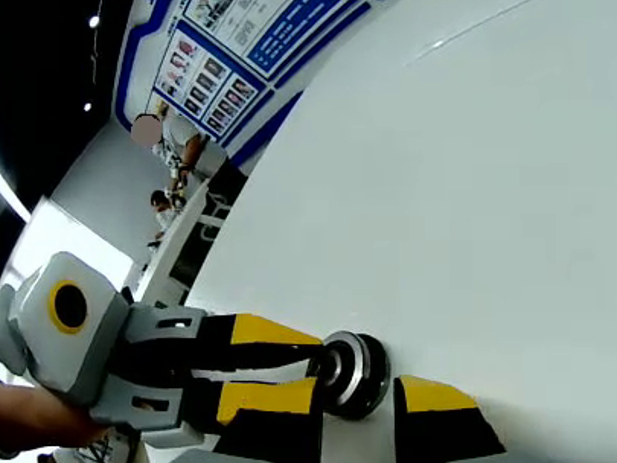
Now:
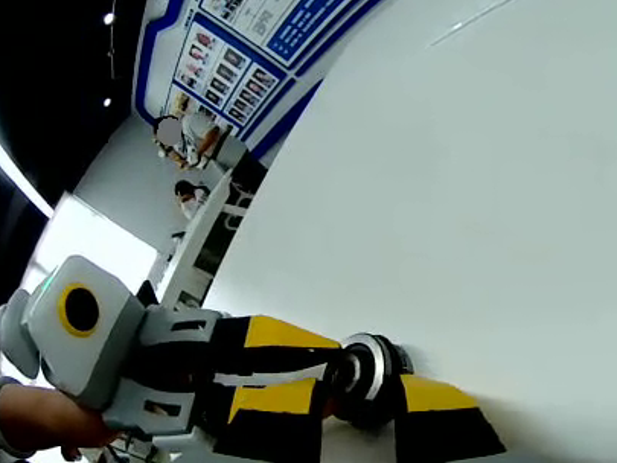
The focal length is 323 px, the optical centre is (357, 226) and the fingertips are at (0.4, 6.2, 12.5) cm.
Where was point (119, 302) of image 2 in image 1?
[106, 299]
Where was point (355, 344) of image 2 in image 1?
[336, 342]
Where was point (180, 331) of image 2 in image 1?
[166, 328]
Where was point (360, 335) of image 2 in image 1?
[341, 333]
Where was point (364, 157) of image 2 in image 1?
[342, 168]
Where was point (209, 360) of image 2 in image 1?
[195, 356]
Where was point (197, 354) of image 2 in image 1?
[183, 350]
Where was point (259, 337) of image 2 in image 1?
[245, 334]
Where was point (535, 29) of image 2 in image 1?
[509, 50]
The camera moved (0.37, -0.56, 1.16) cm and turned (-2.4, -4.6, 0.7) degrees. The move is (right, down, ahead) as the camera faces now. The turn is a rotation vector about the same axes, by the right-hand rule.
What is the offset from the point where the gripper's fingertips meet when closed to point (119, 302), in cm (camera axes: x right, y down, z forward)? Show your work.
In image 1: (106, 299)
Lens distortion: too large to triangulate
Depth: about 14.2 cm
Right of the camera: about -13.4 cm
Down from the camera: about 4.3 cm
Offset = (right, down, depth) - fingertips = (-13.4, 4.3, 14.2) - (0.4, 6.2, 12.5) = (-13.8, -1.9, 1.7) cm
Between the fingers? no
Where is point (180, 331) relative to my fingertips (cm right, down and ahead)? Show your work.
In image 1: (166, 328)
Lens distortion: too large to triangulate
Depth: about 15.4 cm
Right of the camera: about -9.9 cm
Down from the camera: about 5.8 cm
Offset = (right, down, depth) - fingertips = (-9.9, 5.8, 15.4) - (0.4, 6.2, 12.5) = (-10.3, -0.4, 2.9) cm
Between the fingers? no
